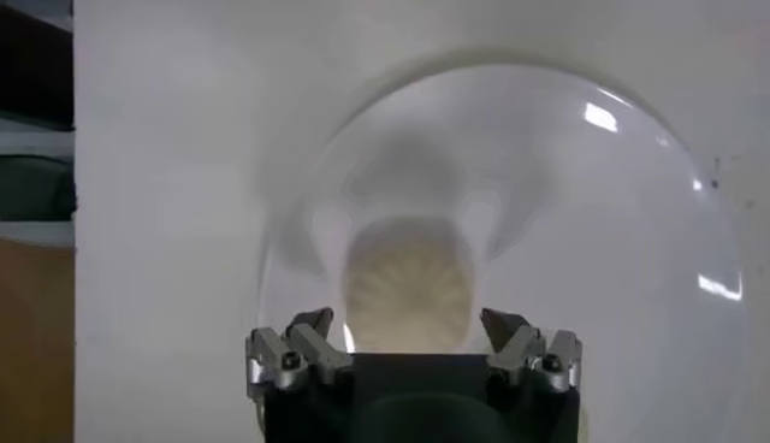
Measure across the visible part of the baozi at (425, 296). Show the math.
Real span: about 8.4 cm
Edge pixels: (344, 296), (471, 296)
Span in pixels = 471 - 344 = 127 px
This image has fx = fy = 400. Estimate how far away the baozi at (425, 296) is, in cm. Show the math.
Depth = focal length * real span / span in pixels = 400 * 8.4 / 127 = 26.5 cm
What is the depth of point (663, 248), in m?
0.261
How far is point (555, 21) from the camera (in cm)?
27.0
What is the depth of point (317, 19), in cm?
26.1
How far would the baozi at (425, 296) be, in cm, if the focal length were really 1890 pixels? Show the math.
Depth = focal length * real span / span in pixels = 1890 * 8.4 / 127 = 125.0 cm
